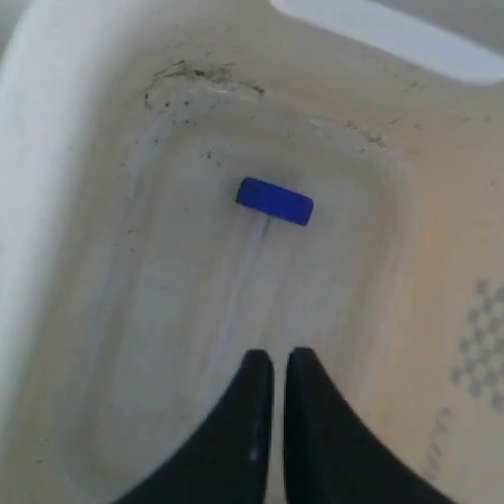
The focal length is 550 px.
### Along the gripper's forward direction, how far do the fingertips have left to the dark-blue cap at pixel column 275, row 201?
It's 141 millimeters.

